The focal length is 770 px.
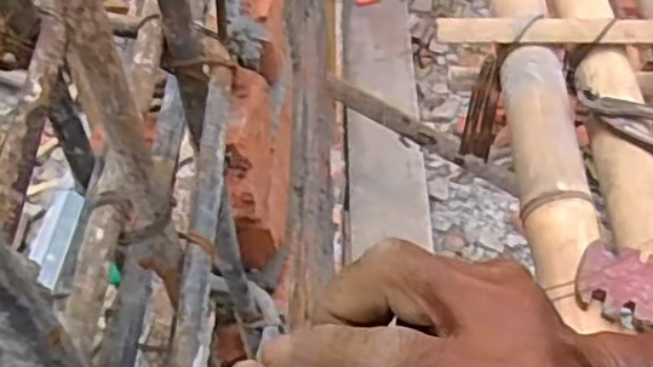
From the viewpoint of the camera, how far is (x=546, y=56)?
728 mm

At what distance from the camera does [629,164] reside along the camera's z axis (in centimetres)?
66.0

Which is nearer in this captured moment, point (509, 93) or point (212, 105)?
point (212, 105)

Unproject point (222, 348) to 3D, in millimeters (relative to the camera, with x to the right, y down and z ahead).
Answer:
(-57, 91, 441)

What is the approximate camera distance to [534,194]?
64.3 cm

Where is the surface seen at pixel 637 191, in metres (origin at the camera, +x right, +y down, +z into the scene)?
(0.269, 0.008, 0.645)

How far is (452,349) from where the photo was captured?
23.5 cm

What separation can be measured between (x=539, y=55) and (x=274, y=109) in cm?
38.0

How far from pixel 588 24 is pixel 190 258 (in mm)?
624

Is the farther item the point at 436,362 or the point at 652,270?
the point at 652,270

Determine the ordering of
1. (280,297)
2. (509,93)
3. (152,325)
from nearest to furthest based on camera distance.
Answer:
(152,325), (280,297), (509,93)

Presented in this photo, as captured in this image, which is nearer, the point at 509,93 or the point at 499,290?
the point at 499,290

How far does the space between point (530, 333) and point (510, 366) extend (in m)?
0.014

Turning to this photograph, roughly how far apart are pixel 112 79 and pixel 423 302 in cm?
13.3

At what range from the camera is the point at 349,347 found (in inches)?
9.40

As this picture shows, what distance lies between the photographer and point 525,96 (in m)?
0.705

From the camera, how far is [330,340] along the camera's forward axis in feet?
0.792

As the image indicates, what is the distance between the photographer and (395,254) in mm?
253

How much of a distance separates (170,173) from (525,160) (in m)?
0.440

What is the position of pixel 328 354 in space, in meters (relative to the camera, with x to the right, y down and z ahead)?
(0.001, 0.052, 0.240)

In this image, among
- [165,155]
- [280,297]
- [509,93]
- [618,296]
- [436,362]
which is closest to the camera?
[436,362]

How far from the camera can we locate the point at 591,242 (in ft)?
1.939

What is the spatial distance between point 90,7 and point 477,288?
0.160 meters
